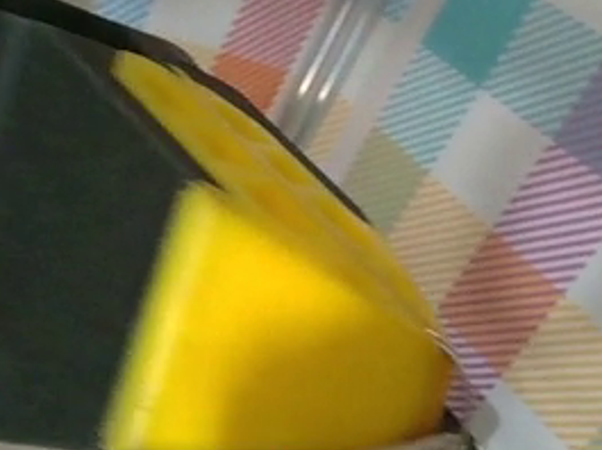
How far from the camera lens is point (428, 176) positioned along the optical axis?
0.817 meters

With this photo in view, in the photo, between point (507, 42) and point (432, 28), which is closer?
point (507, 42)

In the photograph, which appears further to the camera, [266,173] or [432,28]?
[432,28]

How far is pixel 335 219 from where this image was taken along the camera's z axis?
0.438 ft

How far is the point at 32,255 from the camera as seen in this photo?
11.2 cm

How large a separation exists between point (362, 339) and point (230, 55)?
775 millimetres

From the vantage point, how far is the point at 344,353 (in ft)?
0.350

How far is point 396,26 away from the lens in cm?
86.7

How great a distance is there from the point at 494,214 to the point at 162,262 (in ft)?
2.232

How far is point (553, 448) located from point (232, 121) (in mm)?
621

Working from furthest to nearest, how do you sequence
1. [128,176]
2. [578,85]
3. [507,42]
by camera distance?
[507,42], [578,85], [128,176]

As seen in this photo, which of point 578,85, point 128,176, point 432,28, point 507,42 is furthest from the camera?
point 432,28

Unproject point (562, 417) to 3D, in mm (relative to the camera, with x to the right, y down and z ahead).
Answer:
(200, 147, 689)

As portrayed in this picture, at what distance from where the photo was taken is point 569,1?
73.3 centimetres

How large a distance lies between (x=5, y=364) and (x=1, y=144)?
0.029 m

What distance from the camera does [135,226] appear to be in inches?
4.13

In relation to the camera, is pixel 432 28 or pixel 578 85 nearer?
pixel 578 85

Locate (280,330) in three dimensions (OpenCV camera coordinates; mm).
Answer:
(-2, 12, 104)

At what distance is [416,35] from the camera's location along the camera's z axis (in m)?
0.847

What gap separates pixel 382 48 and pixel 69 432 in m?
0.801

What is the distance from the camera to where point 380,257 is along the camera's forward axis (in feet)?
0.421

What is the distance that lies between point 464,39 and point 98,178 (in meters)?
0.734

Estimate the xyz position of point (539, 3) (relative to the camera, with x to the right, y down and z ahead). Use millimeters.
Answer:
(197, -183, 753)
